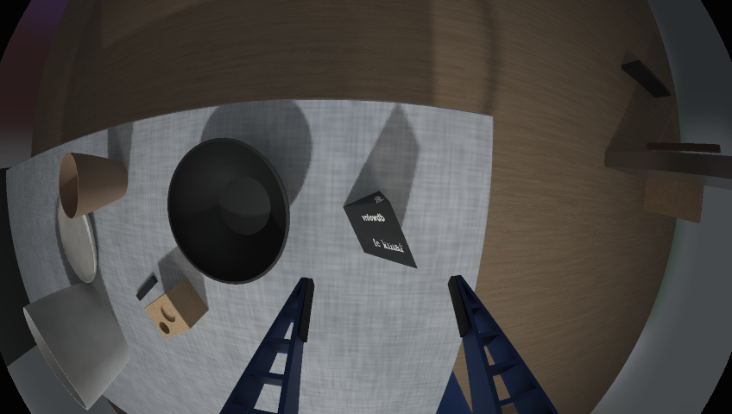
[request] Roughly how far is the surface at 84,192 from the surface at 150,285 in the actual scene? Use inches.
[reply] 6.0 inches
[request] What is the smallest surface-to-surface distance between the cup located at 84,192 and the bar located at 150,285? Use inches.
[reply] 4.3 inches
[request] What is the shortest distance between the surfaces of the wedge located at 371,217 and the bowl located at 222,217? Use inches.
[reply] 2.0 inches
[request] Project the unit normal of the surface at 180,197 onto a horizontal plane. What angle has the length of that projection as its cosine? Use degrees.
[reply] 25°
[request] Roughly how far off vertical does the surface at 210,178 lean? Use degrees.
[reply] 40°
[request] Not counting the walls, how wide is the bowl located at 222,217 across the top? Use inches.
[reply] 4.6 inches
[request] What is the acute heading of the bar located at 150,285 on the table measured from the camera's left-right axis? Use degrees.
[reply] 34°
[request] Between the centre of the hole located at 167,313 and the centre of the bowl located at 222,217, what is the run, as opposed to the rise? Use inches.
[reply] 6.0 inches
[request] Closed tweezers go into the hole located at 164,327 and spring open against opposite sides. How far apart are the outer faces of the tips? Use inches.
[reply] 0.7 inches
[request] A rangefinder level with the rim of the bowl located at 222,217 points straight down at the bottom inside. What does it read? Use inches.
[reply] 1.8 inches
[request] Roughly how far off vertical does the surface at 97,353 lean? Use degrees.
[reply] 4°
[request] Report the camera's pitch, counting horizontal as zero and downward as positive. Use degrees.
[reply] 81°
